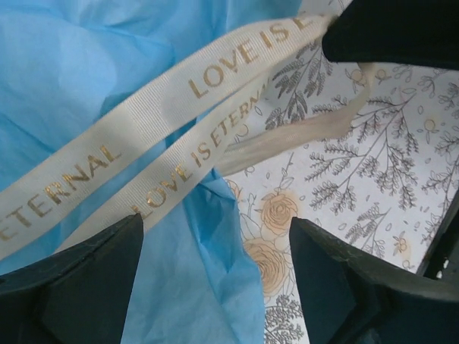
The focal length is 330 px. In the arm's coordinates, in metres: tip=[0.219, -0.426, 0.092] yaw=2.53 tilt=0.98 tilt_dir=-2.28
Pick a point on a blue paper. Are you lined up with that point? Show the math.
Blue paper: pixel (18, 68)
Where the gripper would land if lowered vertically: (208, 224)
Error right in the image: about -0.085 m
Error up in the image: about 0.065 m
Image right, in the arm's axes = (cos(yaw), sin(yaw)) = (cos(2.53), sin(2.53)) = (-0.819, 0.574)
Image up, in the arm's axes = (-sin(yaw), cos(yaw)) = (-0.574, -0.819)
Move = error right * image right + error up * image up = -0.085 * (-0.819, 0.574) + 0.065 * (-0.574, -0.819) = (0.032, -0.102) m
Goal = tip + move = (0.219, -0.426) + (0.032, -0.102) = (0.251, -0.528) m
Distance to move = sqrt(0.032^2 + (-0.102)^2) = 0.107 m
Lined up (within 0.02 m)? 0.107 >= 0.02, so no
